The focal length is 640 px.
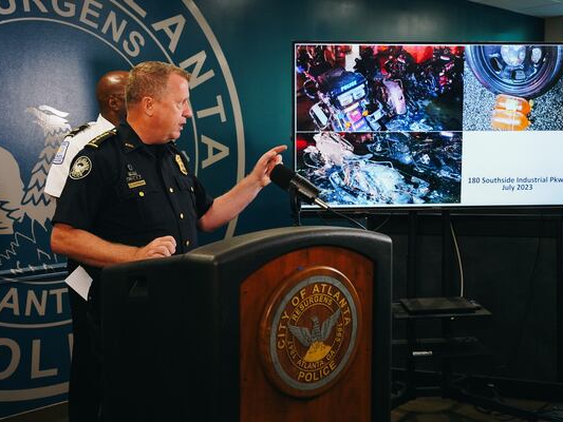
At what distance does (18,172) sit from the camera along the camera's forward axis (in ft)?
9.60

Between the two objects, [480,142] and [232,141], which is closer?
[480,142]

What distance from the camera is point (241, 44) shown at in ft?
12.6

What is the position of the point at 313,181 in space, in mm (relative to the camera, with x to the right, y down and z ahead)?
(158, -145, 3189)

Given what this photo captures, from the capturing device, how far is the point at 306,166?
10.4 feet

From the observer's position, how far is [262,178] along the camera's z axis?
1.94m

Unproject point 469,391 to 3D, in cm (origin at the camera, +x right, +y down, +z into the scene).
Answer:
(100, 96, 340)

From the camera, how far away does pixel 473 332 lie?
11.3ft

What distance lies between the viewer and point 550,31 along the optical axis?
19.9 feet

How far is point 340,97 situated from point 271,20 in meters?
1.12

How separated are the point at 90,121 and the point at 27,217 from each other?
570 mm

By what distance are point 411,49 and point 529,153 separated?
785mm

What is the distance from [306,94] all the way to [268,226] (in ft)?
3.97

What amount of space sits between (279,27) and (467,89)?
140 cm

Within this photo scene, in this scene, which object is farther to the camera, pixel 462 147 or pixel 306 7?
pixel 306 7

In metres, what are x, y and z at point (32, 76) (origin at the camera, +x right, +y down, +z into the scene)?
(-1.16, -0.63, 2.96)

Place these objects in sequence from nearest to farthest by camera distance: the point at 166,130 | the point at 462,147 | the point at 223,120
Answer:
the point at 166,130
the point at 462,147
the point at 223,120

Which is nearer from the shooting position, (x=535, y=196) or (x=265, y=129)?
(x=535, y=196)

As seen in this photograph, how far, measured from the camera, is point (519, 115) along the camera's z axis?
124 inches

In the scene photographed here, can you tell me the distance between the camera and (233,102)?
383 cm

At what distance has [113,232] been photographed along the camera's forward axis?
1.90 m

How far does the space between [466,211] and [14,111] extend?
90.8 inches

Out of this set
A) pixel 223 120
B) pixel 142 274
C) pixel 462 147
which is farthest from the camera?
pixel 223 120
